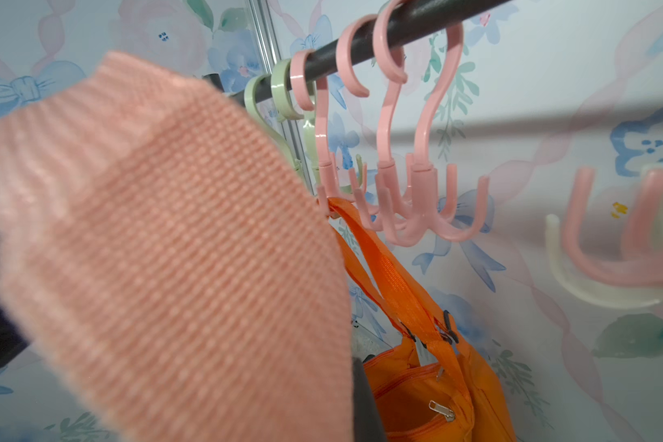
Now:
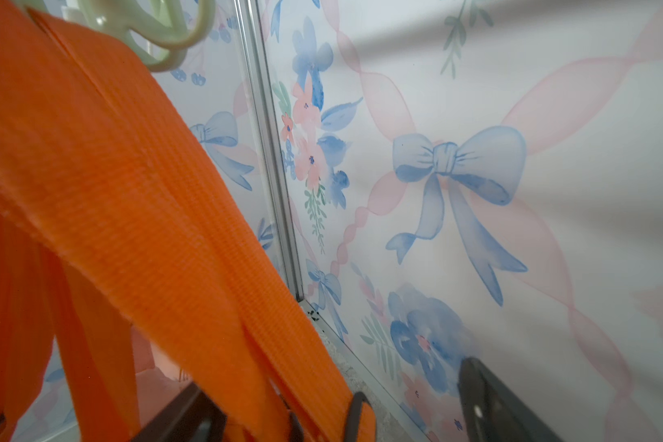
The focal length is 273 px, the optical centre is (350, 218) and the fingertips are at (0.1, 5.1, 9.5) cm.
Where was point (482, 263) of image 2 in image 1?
[479, 267]
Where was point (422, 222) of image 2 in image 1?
[436, 245]
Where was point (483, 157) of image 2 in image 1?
[470, 206]
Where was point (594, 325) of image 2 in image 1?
[545, 295]
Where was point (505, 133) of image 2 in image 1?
[481, 194]
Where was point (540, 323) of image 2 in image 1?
[518, 298]
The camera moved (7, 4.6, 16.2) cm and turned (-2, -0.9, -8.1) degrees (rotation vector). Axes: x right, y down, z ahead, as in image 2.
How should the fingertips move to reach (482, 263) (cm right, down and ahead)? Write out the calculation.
In image 1: (479, 267)
Lens distortion: small, but non-square pixels can throw off triangulation
Estimated depth: about 26.8 cm
Right of the camera: about 13.0 cm
Down from the camera: about 4.1 cm
From the fingertips = (right, down, depth) - fingertips = (13.0, 4.1, 26.8) - (0.1, 5.1, 9.5) = (12.9, -1.0, 17.3) cm
If I closed now, would that point be between the fingertips? no
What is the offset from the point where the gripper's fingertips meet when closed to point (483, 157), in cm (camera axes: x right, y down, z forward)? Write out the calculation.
In image 1: (470, 206)
Lens distortion: small
Corrected for the turn = (470, 206) rotated by (2, 0.9, 8.1) degrees = (476, 214)
Shift in y = 214 - 157 = 57 px
Pixels from centre = 214 - 218 = -4 px
Depth = (focal length * move down - pixels from centre * move ahead) / shift = (273 * 4.6 - (-4) * 16.2) / 57 = (1255.8 - (-64.8)) / 57 = 1320.6 / 57 = 23.2 cm
Right of the camera: about 11.4 cm
Down from the camera: about -4.8 cm
From the fingertips = (right, down, depth) - fingertips = (11.4, -4.8, 23.2) - (0.1, 5.1, 9.5) = (11.3, -9.9, 13.7) cm
If I closed now, would that point be between the fingertips? no
